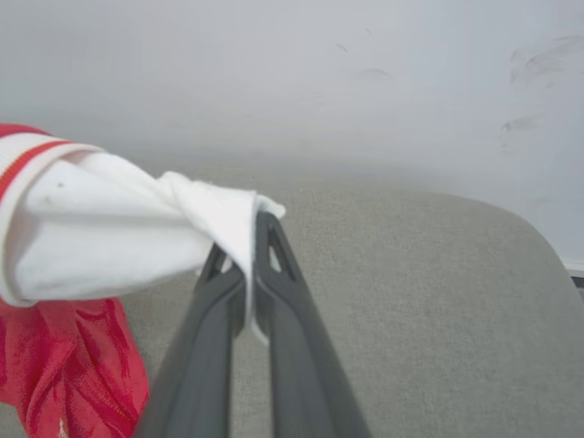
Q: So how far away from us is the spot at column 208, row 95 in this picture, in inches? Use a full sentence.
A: The camera sees the spot at column 208, row 95 at a depth of 20.1 inches.
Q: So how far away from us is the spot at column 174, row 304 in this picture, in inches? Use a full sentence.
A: The camera sees the spot at column 174, row 304 at a depth of 12.2 inches.
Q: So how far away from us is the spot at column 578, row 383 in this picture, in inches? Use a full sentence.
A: The camera sees the spot at column 578, row 383 at a depth of 13.3 inches.
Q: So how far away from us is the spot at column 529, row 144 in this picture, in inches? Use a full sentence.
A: The camera sees the spot at column 529, row 144 at a depth of 22.1 inches.
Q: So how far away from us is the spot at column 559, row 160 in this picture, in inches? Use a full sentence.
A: The camera sees the spot at column 559, row 160 at a depth of 22.9 inches.
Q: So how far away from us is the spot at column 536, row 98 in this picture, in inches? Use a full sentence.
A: The camera sees the spot at column 536, row 98 at a depth of 19.8 inches.
